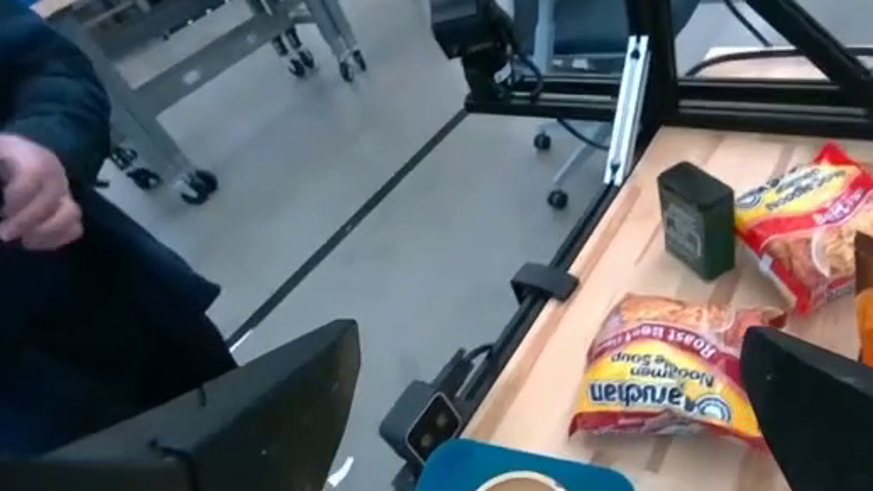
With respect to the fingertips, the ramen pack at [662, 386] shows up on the right side of the frame.
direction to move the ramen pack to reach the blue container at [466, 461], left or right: left
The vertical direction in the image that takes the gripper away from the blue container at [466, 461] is up.
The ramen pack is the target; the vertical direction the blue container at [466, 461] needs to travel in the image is up.
